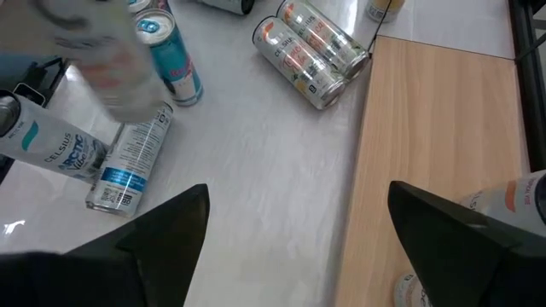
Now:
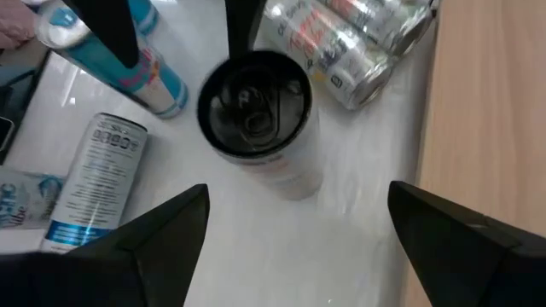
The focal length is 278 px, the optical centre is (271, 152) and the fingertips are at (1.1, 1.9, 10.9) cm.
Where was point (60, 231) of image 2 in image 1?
[113, 174]
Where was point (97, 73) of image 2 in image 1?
[157, 66]
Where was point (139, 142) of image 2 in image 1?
[168, 120]
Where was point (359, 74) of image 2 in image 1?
[326, 86]
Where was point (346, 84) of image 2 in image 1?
[318, 91]
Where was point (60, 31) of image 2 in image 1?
[144, 34]
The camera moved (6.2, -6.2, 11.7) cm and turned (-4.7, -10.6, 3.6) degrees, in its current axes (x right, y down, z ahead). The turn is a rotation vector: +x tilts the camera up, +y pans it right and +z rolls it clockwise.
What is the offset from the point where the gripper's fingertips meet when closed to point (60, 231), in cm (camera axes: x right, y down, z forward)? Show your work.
In image 1: (113, 174)
Lens distortion: small
With the camera's turn undone = (113, 174) rotated by (4.7, 10.6, -3.6) degrees = (177, 158)
Disparity in x = 177 - 60 = 117 px
Pixels from centre = 177 - 271 = -94 px
Depth = (focal length × move right - pixels from centre × move ahead) / disparity = (278 × 6.2 - (-94) × 11.7) / 117 = (1723.6 - (-1099.8)) / 117 = 2823.4 / 117 = 24.1 cm
Right of the camera ≈ -18.5 cm
Down from the camera ≈ 6.9 cm
From the fingertips = (right, down, depth) - fingertips = (-18.5, 6.9, 24.1) - (1.1, 1.9, 10.9) = (-19.6, 5.0, 13.2) cm
Is that point where the fingertips would close? no
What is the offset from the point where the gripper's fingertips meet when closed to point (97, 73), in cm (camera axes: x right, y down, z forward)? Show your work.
In image 1: (157, 66)
Lens distortion: small
With the camera's turn undone = (157, 66) rotated by (4.7, 10.6, -3.6) degrees = (206, 52)
Disparity in x = 206 - 97 = 109 px
Pixels from centre = 206 - 271 = -65 px
Depth = (focal length × move right - pixels from centre × move ahead) / disparity = (278 × 6.2 - (-65) × 11.7) / 109 = (1723.6 - (-760.5)) / 109 = 2484.1 / 109 = 22.8 cm
Right of the camera = (x - centre x) × depth / focal length = (97 - 271) × 22.8 / 278 = -14.3 cm
Down from the camera = (y - centre y) × depth / focal length = (73 - 152) × 22.8 / 278 = -6.5 cm
From the fingertips = (right, down, depth) - fingertips = (-14.3, -6.5, 22.8) - (1.1, 1.9, 10.9) = (-15.4, -8.4, 11.9) cm
Is that point where the fingertips would close? no
